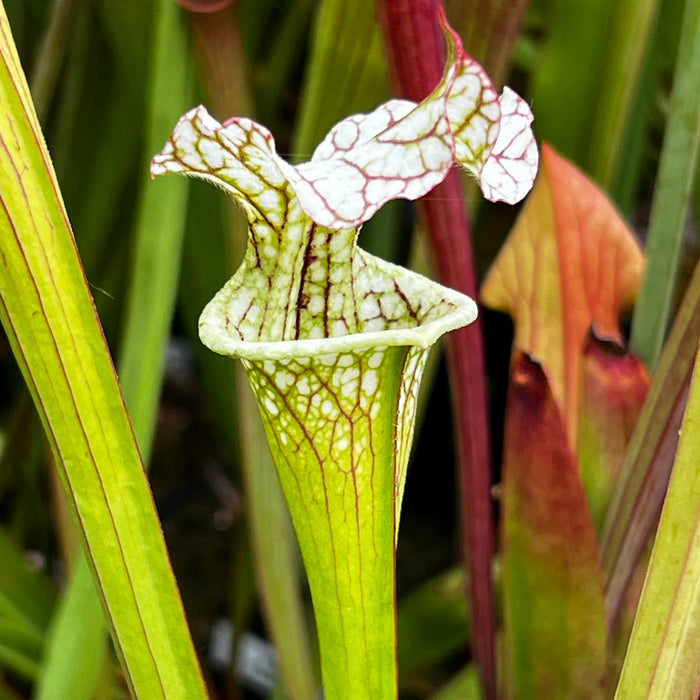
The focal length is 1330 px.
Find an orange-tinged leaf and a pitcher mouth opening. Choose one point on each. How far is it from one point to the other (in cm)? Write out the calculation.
Orange-tinged leaf: pixel (565, 273), depth ≈ 34.5 cm
Pitcher mouth opening: pixel (351, 341), depth ≈ 22.7 cm
Gap in the image plane ≈ 5.9 cm
Depth gap = 34.5 - 22.7 = 11.8 cm
Total distance = sqrt(gap in the image plane^2 + depth gap^2) = sqrt(5.9^2 + 11.8^2) = 13.2 cm
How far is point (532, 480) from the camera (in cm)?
31.8
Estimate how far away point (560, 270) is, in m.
0.345
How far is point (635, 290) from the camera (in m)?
0.350
